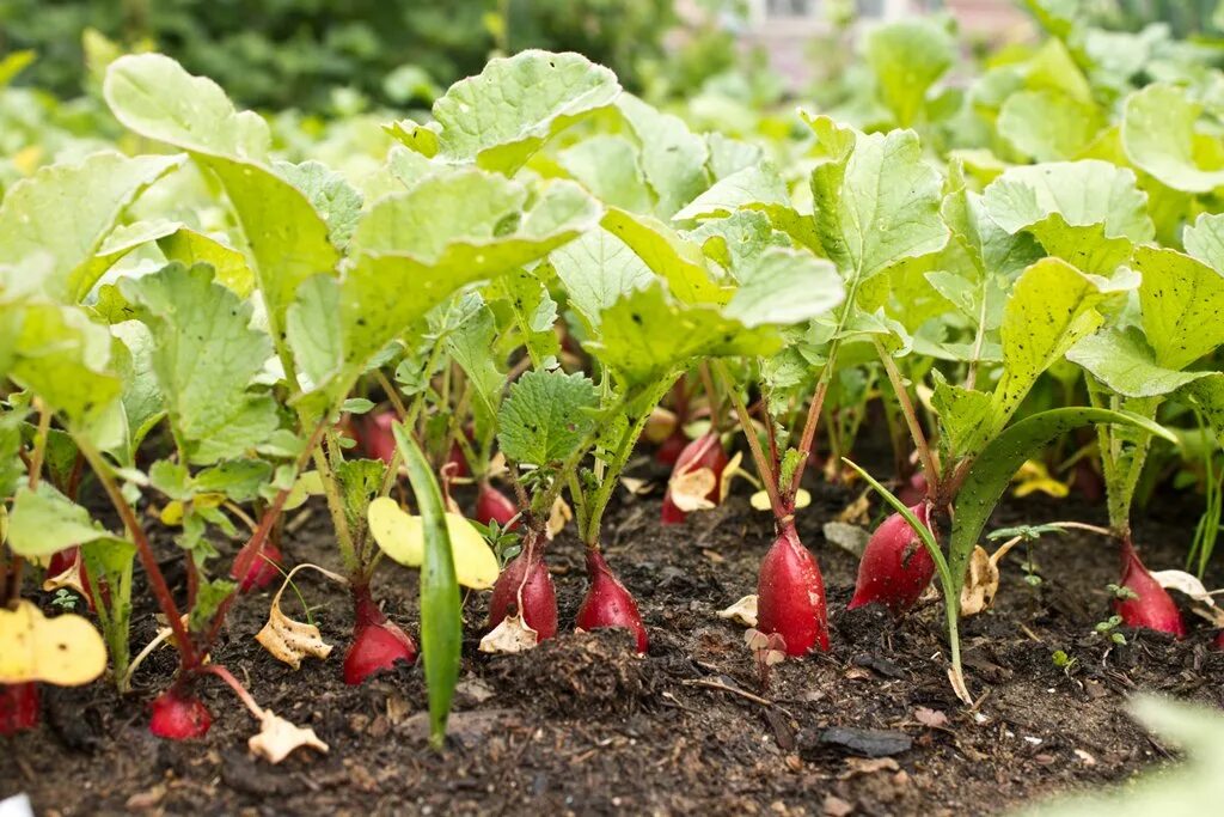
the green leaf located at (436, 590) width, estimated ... 1.0 centimetres
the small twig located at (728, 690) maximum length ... 3.0 centimetres
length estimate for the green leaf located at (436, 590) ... 9.1 centimetres
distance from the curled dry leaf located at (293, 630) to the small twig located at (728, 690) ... 13.8 centimetres
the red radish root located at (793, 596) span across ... 2.2 centimetres
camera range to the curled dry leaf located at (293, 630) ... 57.0 centimetres
